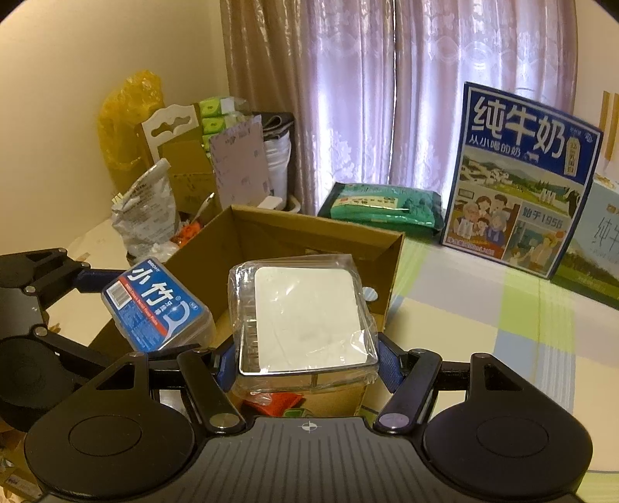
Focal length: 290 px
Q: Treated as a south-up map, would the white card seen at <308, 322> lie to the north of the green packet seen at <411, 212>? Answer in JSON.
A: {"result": "yes"}
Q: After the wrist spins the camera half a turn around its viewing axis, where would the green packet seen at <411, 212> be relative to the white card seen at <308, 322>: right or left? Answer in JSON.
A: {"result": "left"}
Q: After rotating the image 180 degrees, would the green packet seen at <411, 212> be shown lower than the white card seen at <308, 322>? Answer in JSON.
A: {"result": "yes"}
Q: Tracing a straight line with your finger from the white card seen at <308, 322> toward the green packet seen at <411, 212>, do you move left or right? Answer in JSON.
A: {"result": "right"}
